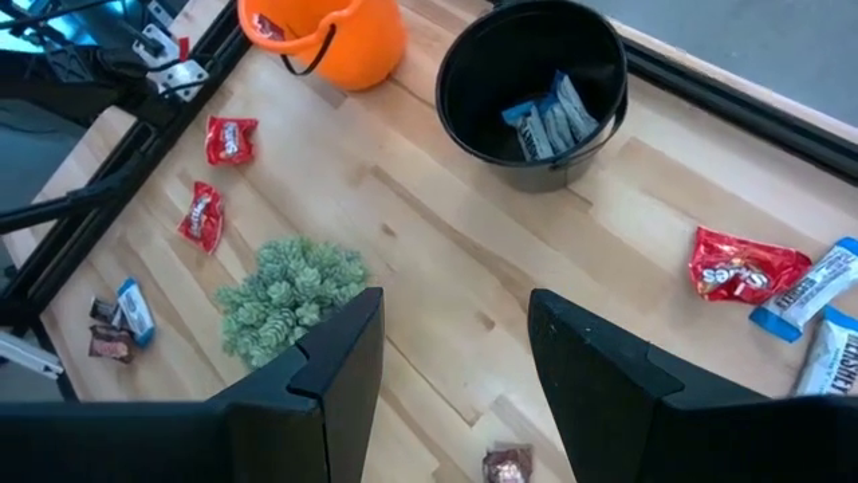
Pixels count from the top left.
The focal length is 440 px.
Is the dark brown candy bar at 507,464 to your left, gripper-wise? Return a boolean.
False

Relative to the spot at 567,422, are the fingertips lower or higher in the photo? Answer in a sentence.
In the photo, the fingertips appear higher than the spot at 567,422.

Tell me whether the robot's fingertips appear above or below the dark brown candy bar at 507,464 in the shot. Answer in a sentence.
In the shot, the robot's fingertips are above the dark brown candy bar at 507,464.

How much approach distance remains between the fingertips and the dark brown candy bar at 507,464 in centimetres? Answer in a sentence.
The along-axis distance from the fingertips to the dark brown candy bar at 507,464 works out to 17.8 centimetres.

